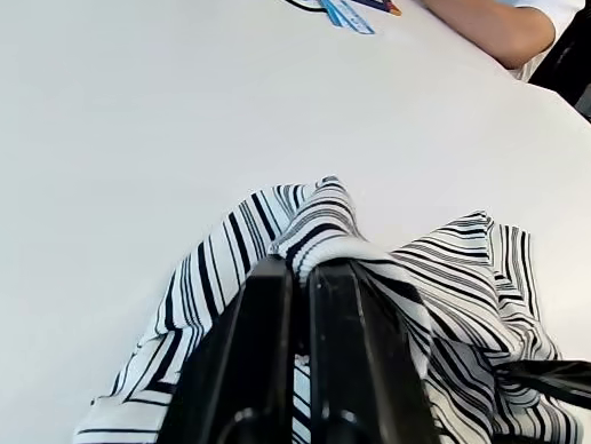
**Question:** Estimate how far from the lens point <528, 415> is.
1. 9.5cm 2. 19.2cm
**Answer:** 2

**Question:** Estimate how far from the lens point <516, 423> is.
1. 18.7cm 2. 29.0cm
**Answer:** 1

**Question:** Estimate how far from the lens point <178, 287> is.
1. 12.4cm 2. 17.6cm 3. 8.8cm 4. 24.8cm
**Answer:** 2

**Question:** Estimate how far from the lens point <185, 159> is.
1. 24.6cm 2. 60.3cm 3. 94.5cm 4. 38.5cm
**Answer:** 1

